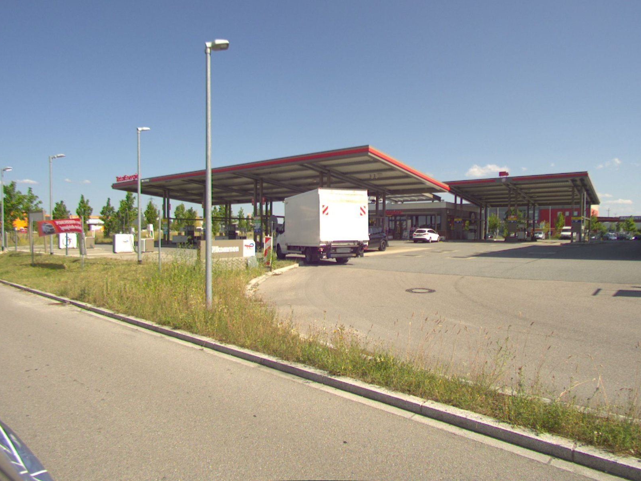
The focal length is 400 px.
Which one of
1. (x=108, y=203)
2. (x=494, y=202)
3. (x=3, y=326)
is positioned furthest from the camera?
(x=108, y=203)

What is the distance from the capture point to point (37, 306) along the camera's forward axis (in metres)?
9.98

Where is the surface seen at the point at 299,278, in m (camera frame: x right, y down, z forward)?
(-0.73, 1.27, 13.90)

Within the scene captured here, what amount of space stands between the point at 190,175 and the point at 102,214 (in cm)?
3273

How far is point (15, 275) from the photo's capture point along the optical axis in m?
17.8

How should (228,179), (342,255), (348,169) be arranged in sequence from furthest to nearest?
(228,179), (348,169), (342,255)

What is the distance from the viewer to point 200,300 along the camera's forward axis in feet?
26.4

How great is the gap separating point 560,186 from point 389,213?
1882 centimetres

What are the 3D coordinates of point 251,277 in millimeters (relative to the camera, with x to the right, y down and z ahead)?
(-2175, 1144, 12711)

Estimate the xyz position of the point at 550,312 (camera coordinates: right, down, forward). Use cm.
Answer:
(442, 134, 766)

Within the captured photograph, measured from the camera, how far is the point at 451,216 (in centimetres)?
4753

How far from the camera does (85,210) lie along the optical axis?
1961 inches

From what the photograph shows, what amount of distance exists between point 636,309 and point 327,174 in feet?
75.9

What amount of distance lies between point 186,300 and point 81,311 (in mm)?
2698

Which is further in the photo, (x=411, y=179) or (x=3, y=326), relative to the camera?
(x=411, y=179)

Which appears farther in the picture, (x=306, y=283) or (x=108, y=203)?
(x=108, y=203)

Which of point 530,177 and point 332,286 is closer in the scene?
point 332,286

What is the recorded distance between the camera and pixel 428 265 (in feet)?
58.5

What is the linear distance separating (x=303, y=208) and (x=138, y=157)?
22.9 feet

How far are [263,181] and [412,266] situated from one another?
18.9 m

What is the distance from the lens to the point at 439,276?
13.5 m

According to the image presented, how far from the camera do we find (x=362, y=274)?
14.6 metres

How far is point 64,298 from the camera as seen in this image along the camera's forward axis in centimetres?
1084
